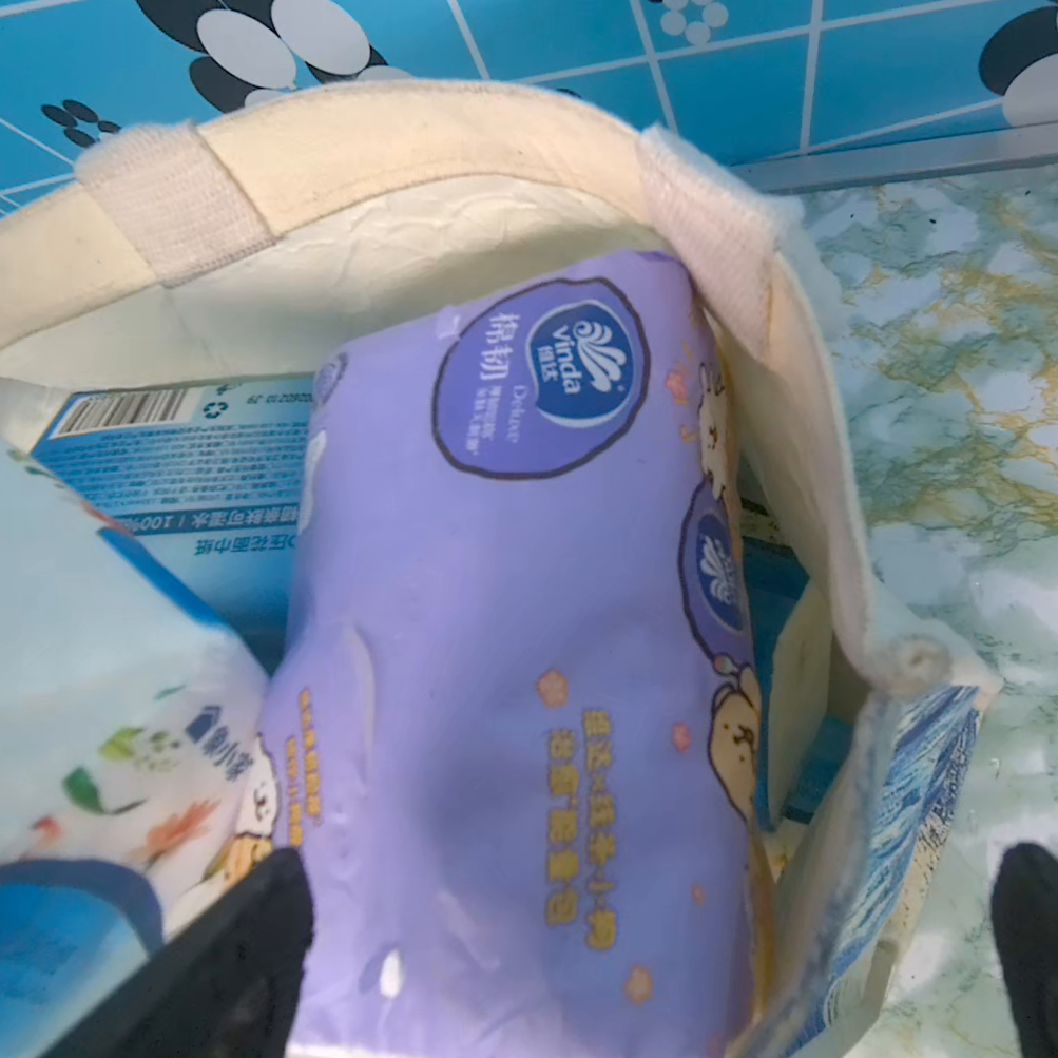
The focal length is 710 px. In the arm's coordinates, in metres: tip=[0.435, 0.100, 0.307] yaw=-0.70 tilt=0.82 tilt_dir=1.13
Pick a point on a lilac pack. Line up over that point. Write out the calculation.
Lilac pack: pixel (523, 632)
Where the gripper would land: (652, 878)
Gap right in the picture ~ -0.021 m
Gap up in the picture ~ 0.033 m
Picture right, in the arm's axes = (cos(yaw), sin(yaw)) = (cos(-0.70), sin(-0.70)) = (0.765, -0.644)
Picture up, in the arm's axes = (-sin(yaw), cos(yaw)) = (0.644, 0.765)
Move = gap right * picture right + gap up * picture up = -0.021 * (0.765, -0.644) + 0.033 * (0.644, 0.765) = (0.005, 0.039) m
Target = tip + move = (0.435, 0.100) + (0.005, 0.039) = (0.440, 0.139) m
Length of the move = sqrt(0.005**2 + 0.039**2) = 0.039 m
Lined up to begin with (within 0.02 m)? 0.039 >= 0.02, so no
